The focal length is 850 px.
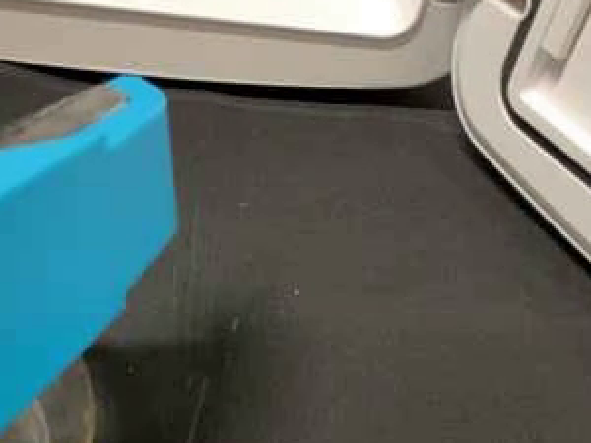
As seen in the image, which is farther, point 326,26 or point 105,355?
point 326,26

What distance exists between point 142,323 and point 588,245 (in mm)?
137

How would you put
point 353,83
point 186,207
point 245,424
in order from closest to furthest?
point 245,424 < point 186,207 < point 353,83

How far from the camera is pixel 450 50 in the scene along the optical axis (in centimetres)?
31.7

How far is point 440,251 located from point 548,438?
2.71 inches

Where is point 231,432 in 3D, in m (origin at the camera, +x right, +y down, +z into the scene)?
(-0.016, 0.052, 0.208)

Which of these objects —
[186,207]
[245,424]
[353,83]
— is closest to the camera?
[245,424]

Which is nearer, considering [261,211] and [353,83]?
[261,211]

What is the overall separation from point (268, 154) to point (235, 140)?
0.013 m

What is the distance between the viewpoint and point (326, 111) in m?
0.314

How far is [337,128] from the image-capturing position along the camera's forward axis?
0.307 m

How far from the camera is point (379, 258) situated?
0.261m

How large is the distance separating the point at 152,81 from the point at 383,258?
112 mm

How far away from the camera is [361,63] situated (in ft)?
1.040

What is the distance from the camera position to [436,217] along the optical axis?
281mm

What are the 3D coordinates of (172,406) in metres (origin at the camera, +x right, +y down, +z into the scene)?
(-0.031, 0.046, 0.211)

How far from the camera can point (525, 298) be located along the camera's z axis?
26.0 centimetres

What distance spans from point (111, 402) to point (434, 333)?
92mm

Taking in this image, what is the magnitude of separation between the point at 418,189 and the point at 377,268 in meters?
0.043

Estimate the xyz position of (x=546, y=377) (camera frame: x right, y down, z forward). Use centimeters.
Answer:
(7.0, 4.3, 23.9)

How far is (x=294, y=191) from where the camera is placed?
27.8 centimetres

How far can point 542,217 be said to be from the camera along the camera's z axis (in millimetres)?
289

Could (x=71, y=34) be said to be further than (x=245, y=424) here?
Yes
